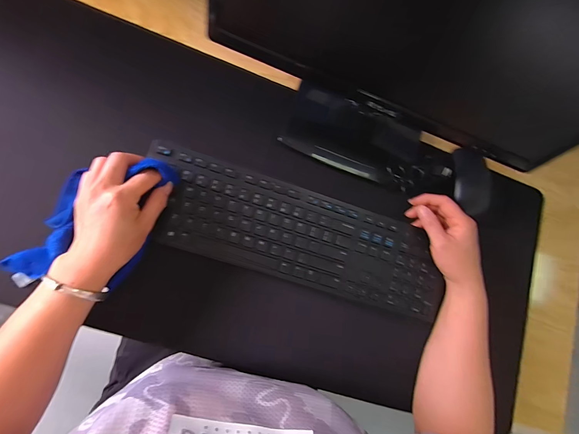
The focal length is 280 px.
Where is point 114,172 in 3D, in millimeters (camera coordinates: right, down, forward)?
(-188, -47, 301)

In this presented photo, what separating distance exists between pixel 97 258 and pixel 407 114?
1.764 feet

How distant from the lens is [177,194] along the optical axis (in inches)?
14.08

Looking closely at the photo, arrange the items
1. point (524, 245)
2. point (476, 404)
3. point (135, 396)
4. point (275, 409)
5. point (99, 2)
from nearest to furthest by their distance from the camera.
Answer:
point (135, 396) → point (275, 409) → point (476, 404) → point (99, 2) → point (524, 245)

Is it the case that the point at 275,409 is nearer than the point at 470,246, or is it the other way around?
the point at 275,409

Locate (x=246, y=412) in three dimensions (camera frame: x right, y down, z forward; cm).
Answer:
(-3.9, 17.8, 25.6)

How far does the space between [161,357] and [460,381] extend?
43.6 cm

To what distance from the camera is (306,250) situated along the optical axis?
381 mm

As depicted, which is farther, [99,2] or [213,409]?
[99,2]

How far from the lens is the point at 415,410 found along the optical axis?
1.268ft

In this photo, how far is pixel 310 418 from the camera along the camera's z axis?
266 mm

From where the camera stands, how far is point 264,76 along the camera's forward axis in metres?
0.431

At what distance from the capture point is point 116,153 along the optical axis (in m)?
0.306

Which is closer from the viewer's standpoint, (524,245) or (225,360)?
(225,360)

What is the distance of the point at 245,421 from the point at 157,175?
0.267 m

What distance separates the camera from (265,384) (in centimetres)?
28.5

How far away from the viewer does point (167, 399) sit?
24.2 cm

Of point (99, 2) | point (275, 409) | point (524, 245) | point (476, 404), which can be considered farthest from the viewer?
point (524, 245)

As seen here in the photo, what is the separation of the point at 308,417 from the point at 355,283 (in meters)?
0.174

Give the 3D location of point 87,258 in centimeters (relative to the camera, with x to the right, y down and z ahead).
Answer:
(-20.5, 4.2, 28.5)

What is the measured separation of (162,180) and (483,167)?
47.4cm

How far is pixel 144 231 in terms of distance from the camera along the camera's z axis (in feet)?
1.036

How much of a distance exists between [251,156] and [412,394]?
438 millimetres
